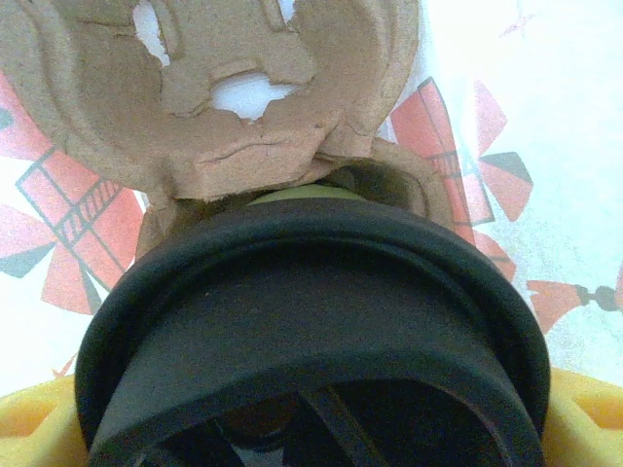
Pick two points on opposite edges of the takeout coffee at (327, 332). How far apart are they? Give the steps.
Physical size ≈ 8.1 cm
Opposite edges: (87, 332), (540, 332)
Size in the image = 540 - 87 = 453 px
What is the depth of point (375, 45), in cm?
10.0
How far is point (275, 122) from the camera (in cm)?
10.9
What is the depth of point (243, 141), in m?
0.104
